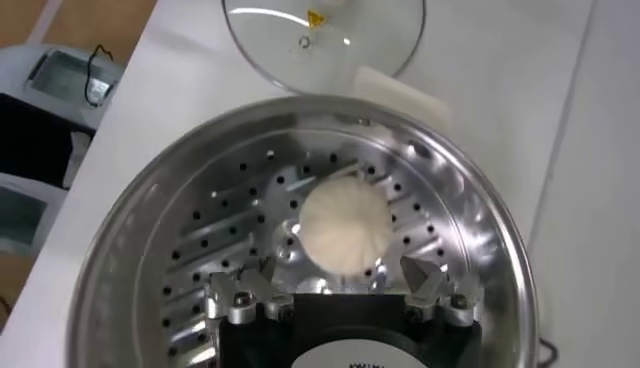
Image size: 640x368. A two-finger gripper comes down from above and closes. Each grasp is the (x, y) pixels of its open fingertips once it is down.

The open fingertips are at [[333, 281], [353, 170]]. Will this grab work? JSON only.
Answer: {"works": true}

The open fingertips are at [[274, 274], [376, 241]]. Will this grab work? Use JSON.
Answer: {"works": false, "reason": "finger_hits_object"}

